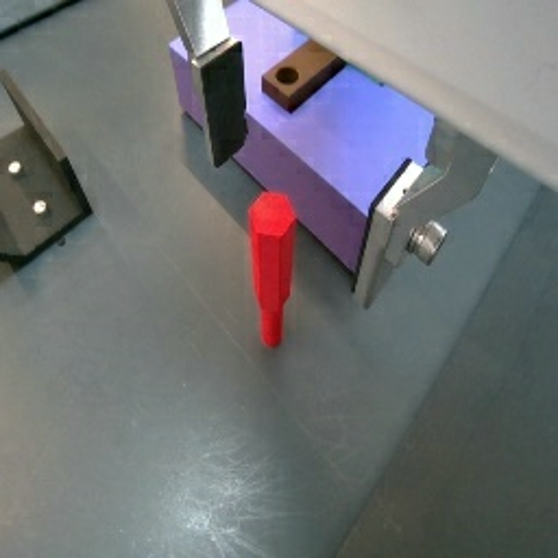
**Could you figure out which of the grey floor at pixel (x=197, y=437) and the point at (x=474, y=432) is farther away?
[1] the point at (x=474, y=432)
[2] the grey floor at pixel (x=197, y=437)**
2

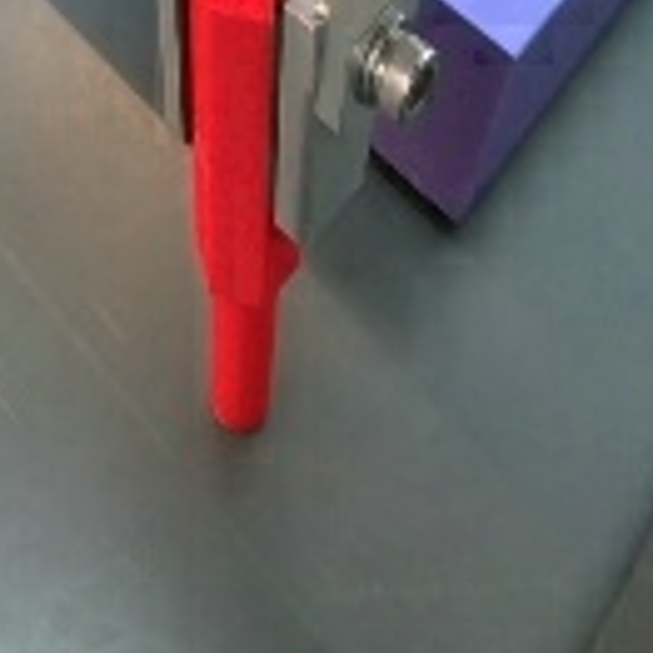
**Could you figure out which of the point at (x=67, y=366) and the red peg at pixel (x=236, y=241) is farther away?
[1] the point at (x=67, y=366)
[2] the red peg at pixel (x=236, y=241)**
1

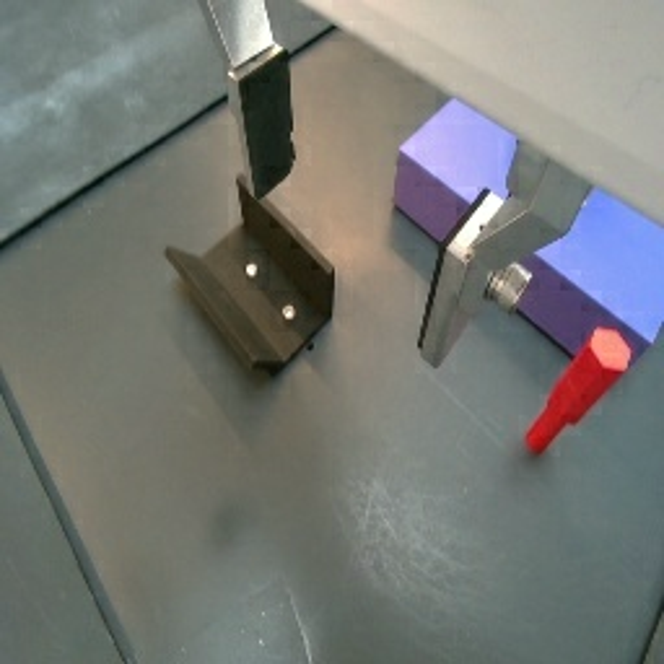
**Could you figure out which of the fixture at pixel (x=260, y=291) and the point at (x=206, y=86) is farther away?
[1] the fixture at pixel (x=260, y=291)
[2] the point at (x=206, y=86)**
2

